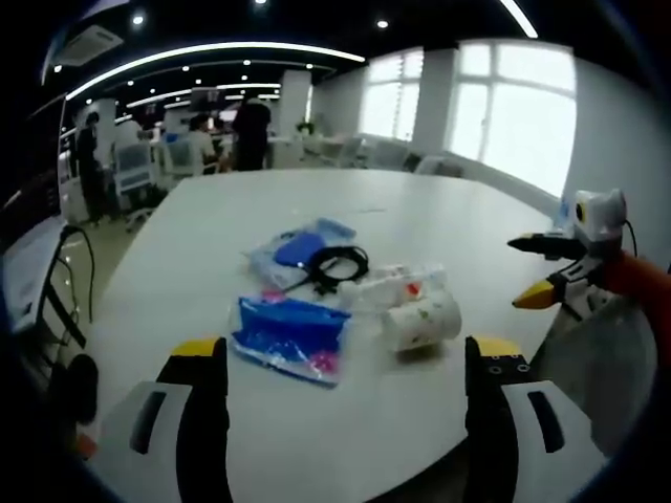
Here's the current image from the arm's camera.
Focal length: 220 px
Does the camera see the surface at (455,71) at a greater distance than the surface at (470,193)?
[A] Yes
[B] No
A
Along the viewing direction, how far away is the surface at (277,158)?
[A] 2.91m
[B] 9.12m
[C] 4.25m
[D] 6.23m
A
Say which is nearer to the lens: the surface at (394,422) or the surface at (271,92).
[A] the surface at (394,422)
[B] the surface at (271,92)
A
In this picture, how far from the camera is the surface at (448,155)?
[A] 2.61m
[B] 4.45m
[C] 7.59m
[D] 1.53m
A
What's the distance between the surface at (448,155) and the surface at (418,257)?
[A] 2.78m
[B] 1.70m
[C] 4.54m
A
